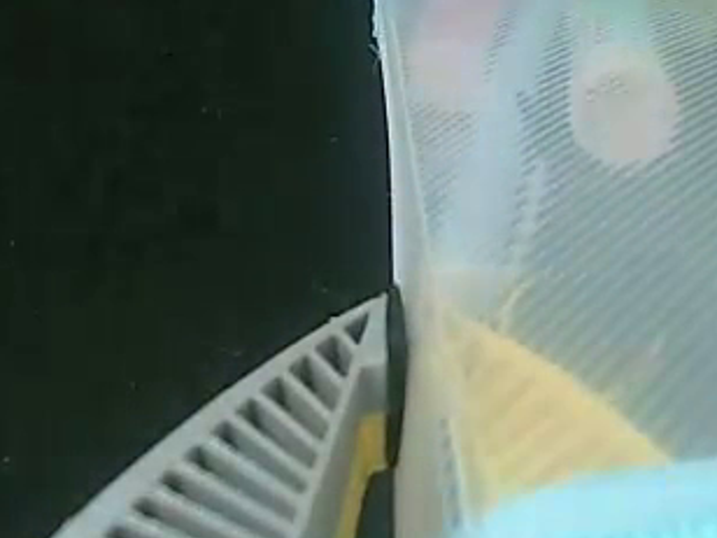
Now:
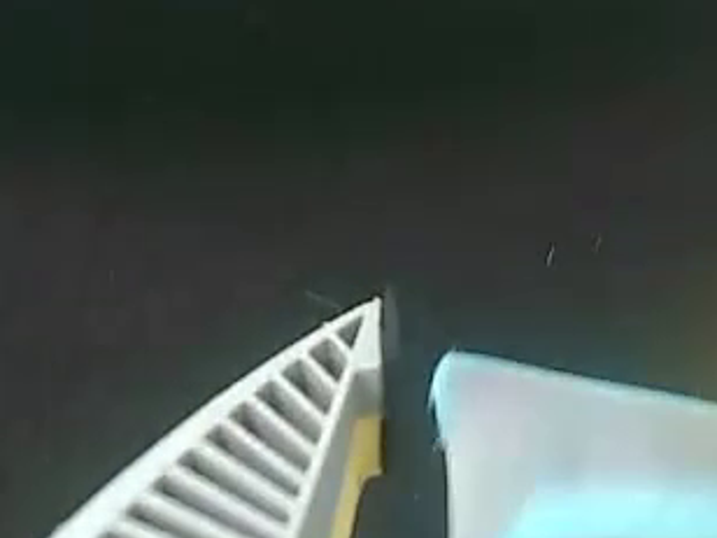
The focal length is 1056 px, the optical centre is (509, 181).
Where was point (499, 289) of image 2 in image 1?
out of view
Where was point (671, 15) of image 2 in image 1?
out of view
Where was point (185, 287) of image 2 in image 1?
out of view
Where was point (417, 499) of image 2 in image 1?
[322, 130]
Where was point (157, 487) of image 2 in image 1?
on the gripper
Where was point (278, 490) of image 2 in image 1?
on the gripper
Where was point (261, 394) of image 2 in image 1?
on the gripper
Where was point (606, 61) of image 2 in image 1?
out of view
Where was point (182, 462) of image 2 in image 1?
on the gripper
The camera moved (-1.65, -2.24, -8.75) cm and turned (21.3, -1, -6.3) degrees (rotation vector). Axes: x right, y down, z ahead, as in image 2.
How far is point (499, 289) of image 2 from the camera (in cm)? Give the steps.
Same point in image 1: out of view, so can't triangulate
Estimated depth ≈ 39.2 cm
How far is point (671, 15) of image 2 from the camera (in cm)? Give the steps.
Same point in image 1: out of view, so can't triangulate
Estimated depth ≈ 48.7 cm
